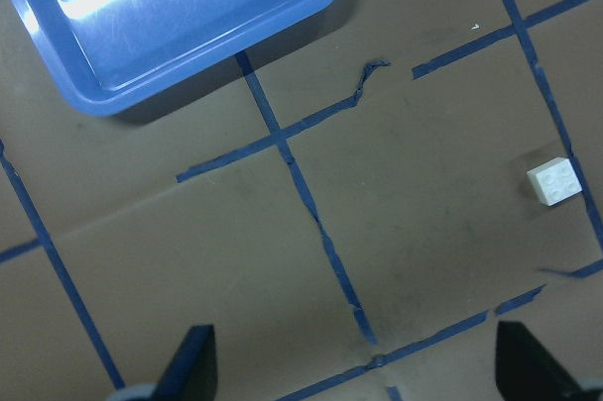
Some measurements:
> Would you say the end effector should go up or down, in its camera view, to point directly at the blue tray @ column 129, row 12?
Up from the camera's view.
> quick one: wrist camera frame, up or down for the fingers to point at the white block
Up, in its own frame.
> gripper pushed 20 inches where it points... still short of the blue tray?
No.
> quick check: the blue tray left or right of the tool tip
Hmm, left.
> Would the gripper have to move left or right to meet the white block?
Should be right.
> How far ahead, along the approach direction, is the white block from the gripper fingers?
The white block: 9.8 inches.
